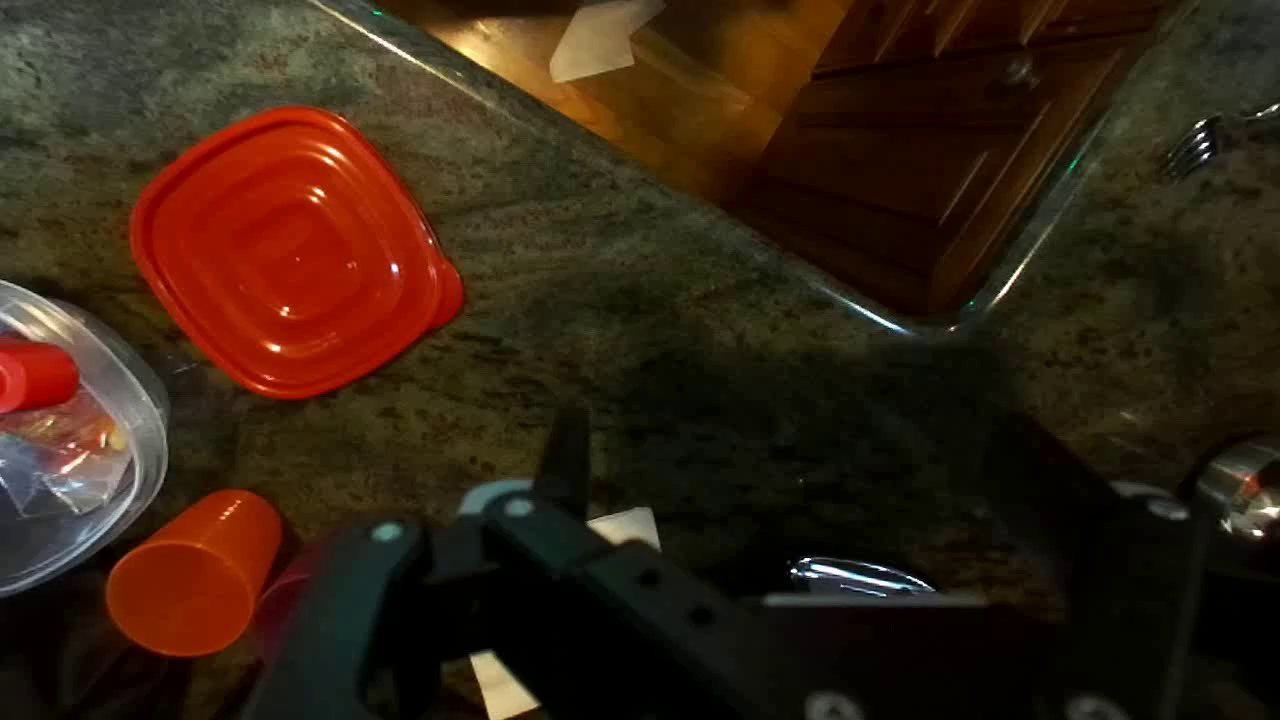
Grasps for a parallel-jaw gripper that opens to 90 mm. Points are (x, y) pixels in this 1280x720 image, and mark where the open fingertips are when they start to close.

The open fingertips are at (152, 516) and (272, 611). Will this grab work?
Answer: Yes

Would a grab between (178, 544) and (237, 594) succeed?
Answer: No

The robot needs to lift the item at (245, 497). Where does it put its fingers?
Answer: [[142, 526], [279, 598]]

